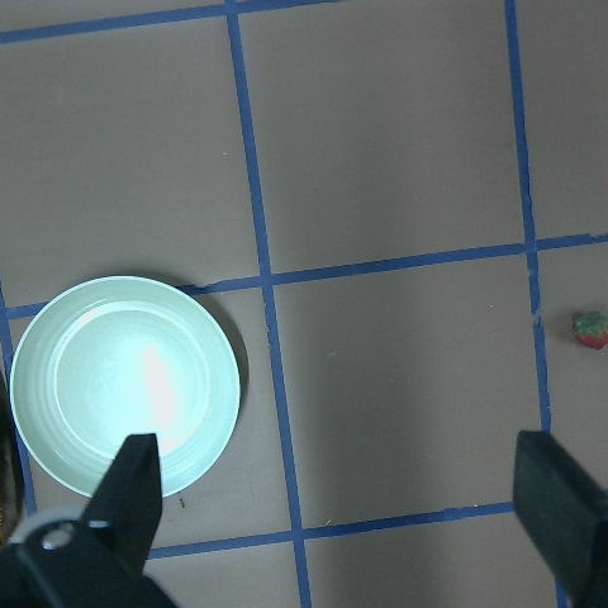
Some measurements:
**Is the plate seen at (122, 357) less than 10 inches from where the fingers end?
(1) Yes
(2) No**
2

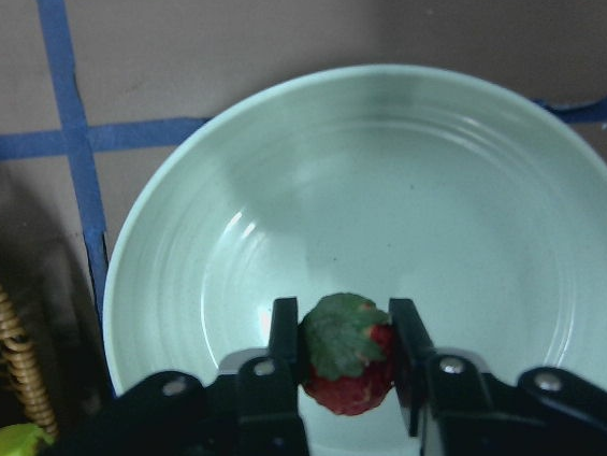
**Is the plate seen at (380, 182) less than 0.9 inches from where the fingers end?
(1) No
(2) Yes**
1

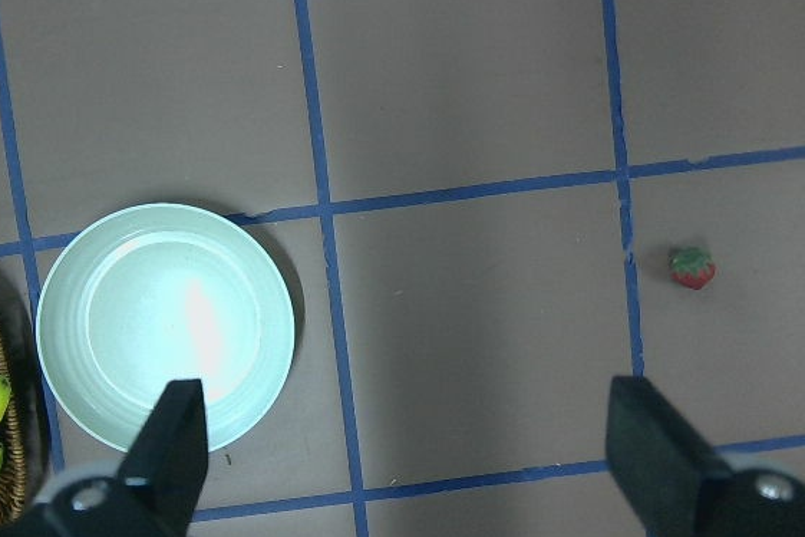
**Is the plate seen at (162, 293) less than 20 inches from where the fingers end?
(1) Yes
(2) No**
1

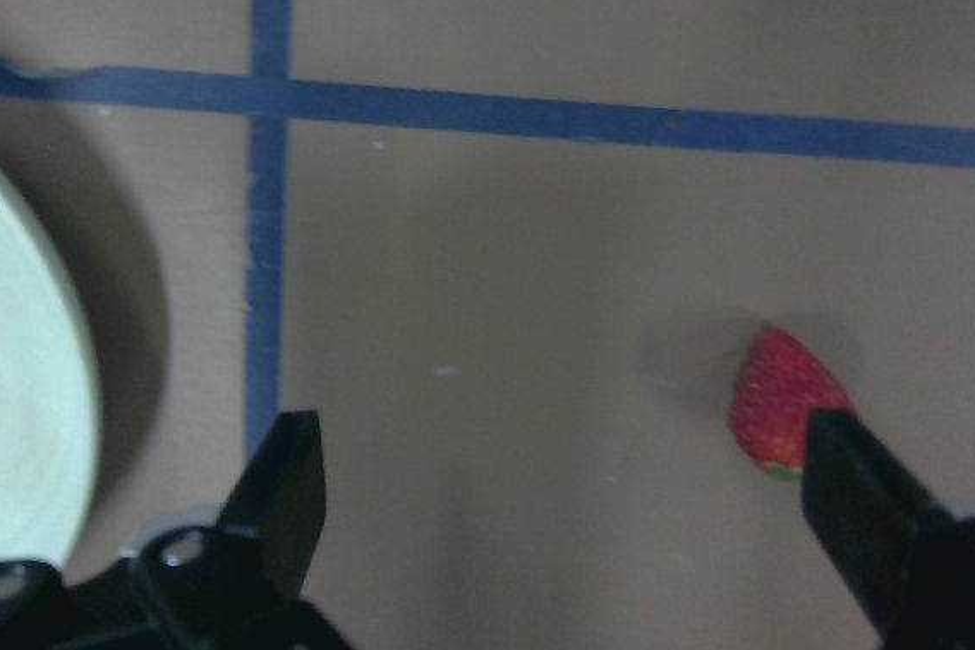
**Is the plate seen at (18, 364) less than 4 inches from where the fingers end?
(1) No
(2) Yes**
1

